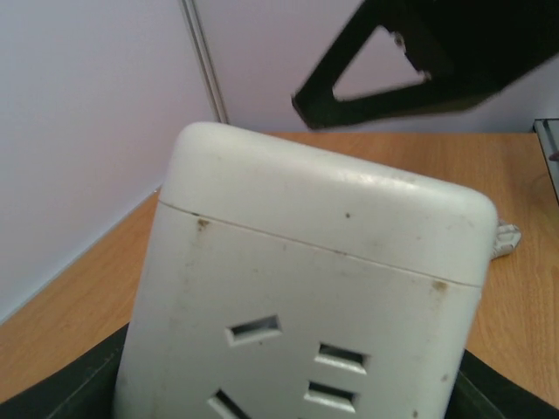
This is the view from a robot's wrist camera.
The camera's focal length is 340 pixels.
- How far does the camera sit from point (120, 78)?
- Roughly 0.663 m
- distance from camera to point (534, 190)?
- Roughly 0.504 m
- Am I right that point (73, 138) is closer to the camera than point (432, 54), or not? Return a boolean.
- False
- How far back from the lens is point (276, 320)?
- Roughly 0.057 m
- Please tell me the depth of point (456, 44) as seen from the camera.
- Roughly 0.130 m
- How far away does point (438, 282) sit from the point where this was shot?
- Roughly 0.053 m
